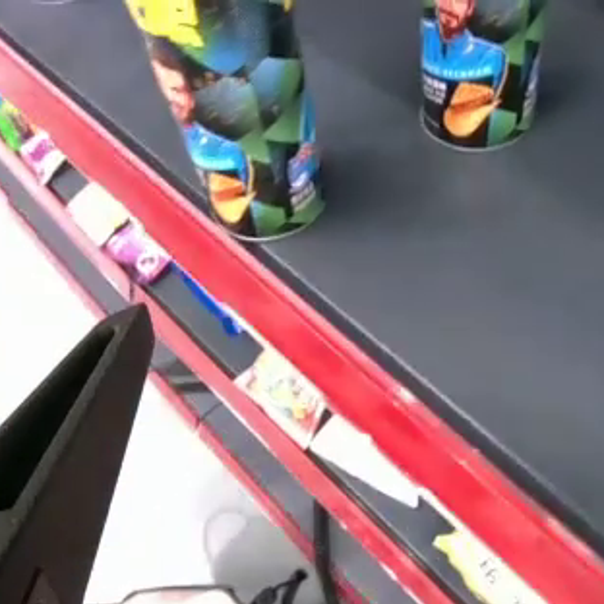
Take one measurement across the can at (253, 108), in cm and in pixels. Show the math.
Physical span ~ 5.7 cm
Endpoints: (179, 123), (307, 98)
Span in pixels = sqrt((307 - 179)**2 + (123 - 98)**2) = 130 px
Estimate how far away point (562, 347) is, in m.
0.290
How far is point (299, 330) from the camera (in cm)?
32.5
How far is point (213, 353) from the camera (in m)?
0.807
